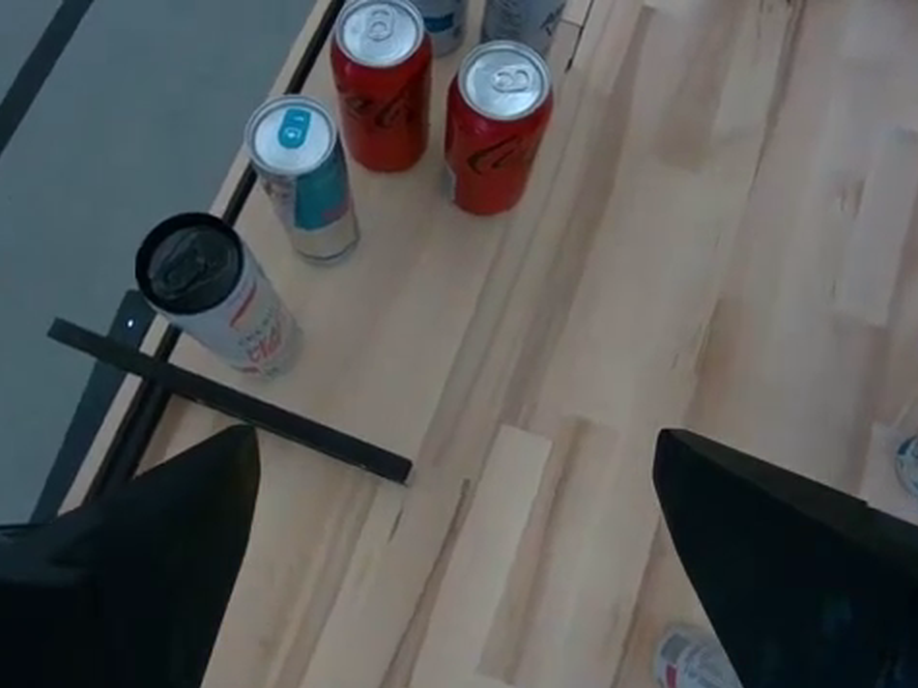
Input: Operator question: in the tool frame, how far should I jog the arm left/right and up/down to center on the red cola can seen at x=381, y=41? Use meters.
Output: 0.033 left / 0.105 up
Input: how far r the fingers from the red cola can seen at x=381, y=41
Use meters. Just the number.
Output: 0.342
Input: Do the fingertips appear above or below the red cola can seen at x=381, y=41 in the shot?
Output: below
